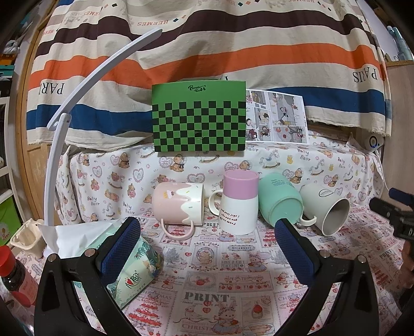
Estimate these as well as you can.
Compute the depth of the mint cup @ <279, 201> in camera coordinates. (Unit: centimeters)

Roughly 25.2 centimeters.

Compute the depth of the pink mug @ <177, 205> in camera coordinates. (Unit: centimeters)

Roughly 27.0 centimeters.

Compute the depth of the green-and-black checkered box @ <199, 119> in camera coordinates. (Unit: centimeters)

Roughly 27.6 centimeters.

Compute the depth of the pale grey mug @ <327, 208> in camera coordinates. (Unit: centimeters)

Roughly 21.7 centimeters.

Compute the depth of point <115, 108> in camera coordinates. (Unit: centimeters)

Roughly 30.8 centimeters.

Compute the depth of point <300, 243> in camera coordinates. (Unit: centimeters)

Roughly 7.1 centimeters.

